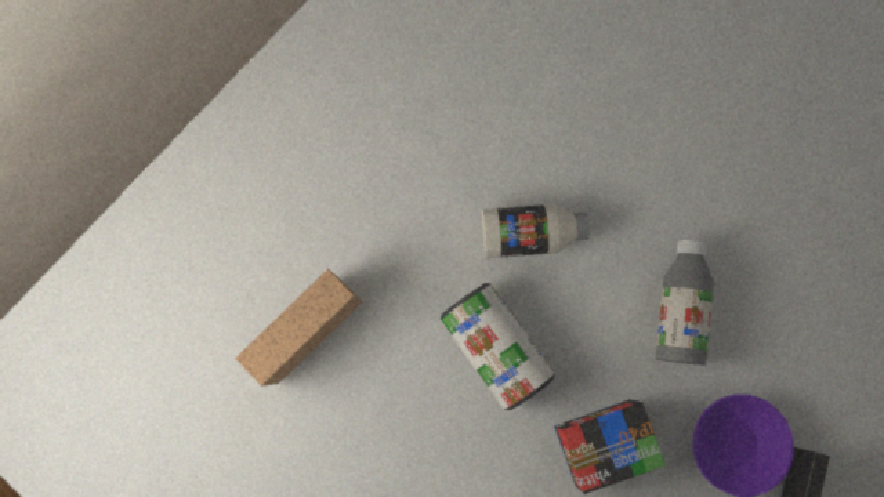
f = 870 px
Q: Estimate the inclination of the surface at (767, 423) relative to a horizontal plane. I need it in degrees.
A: 47
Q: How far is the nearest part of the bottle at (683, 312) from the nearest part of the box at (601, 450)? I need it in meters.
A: 0.05
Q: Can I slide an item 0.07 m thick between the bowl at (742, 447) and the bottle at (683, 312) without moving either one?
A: no
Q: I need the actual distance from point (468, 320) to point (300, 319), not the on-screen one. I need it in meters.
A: 0.17
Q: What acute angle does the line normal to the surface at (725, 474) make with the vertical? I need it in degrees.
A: 46
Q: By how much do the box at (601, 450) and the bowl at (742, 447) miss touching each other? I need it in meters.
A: 0.04
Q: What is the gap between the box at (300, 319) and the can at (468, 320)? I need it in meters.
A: 0.09
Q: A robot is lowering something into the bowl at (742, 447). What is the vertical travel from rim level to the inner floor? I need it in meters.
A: 0.03
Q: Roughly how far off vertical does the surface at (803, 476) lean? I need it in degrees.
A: 1
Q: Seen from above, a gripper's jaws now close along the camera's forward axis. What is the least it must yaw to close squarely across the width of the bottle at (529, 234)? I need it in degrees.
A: 5
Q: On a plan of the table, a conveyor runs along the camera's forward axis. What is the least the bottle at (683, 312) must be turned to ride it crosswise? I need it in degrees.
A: 82
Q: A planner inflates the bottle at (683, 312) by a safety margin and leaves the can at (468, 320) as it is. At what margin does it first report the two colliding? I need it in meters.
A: 0.11
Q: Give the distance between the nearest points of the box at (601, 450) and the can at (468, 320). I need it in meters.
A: 0.04
